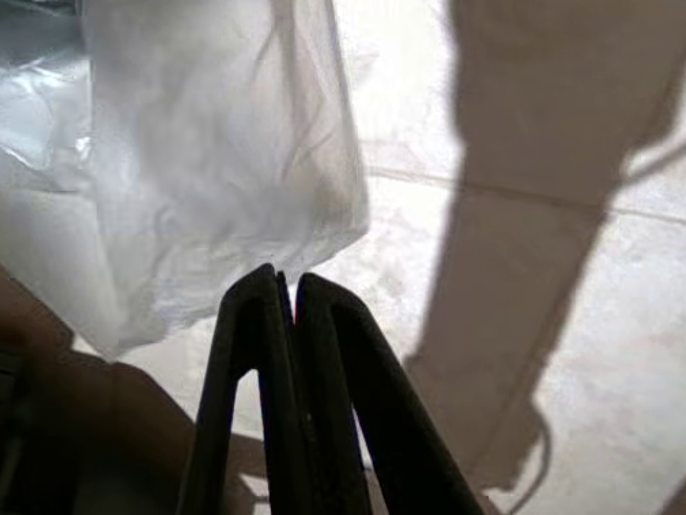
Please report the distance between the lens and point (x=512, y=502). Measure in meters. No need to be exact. It's 0.78 m away.
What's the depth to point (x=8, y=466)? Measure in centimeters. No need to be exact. That's 55 cm.
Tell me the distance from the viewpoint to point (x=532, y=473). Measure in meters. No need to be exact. It's about 0.75 m away.
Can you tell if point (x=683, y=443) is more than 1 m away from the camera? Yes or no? No
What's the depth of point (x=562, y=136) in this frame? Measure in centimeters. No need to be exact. Its depth is about 56 cm.
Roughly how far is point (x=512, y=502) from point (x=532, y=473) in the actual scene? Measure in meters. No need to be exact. 0.04 m or so.
